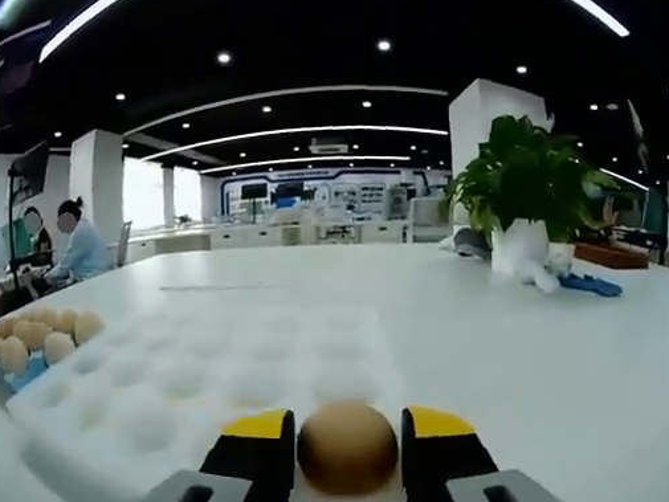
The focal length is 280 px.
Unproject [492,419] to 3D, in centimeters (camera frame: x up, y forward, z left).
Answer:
(-11.0, 14.0, -10.6)

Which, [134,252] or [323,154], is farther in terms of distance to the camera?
[323,154]

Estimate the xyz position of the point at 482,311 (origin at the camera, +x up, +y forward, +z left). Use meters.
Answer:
(-0.081, 0.342, -0.205)

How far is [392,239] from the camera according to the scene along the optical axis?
2831mm

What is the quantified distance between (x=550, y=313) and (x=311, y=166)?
5926mm

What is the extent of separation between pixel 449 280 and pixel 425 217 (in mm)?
2502

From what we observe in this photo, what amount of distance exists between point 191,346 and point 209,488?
25.8 centimetres

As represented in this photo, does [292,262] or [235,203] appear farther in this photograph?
[235,203]

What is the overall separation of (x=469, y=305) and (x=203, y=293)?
1.527 feet

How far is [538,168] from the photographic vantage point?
1.347 ft

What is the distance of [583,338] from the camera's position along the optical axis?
0.723 ft

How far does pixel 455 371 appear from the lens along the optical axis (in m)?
0.208

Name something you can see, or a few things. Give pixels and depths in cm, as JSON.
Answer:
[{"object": "brown egg", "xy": [347, 448], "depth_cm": 8.1}, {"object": "empty white egg tray", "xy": [204, 382], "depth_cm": 20.0}]

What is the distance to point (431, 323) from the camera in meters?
0.317

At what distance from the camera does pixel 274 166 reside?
592.2cm

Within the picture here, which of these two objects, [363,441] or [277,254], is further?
[277,254]

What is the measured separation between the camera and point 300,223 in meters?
2.968

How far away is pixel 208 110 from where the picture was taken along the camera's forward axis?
13.427ft
